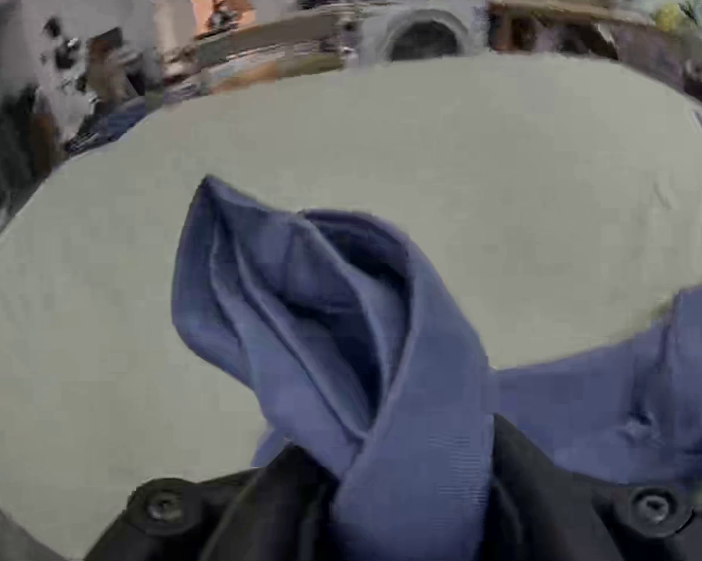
Estimate the camera's range to point (245, 463).
Answer: Around 8.1 inches.
Which sits further from the lens, point (433, 37) or point (676, 283)?
Answer: Farther: point (433, 37)
Camera-wise, point (403, 219) or point (177, 423), which is closer?
Answer: Point (177, 423) is the nearer one.
Depth estimate for point (254, 115), please.
Answer: It's roughly 27.1 inches from the lens.
Let me know the depth of point (505, 324).
Answer: Roughly 9.3 inches from the viewpoint.
Quick check: how far is point (505, 324) from point (254, 115)?
Answer: Around 27.8 inches.
How far is it from point (676, 283) over to point (177, 423)?
Answer: That's roughly 17.9 inches.
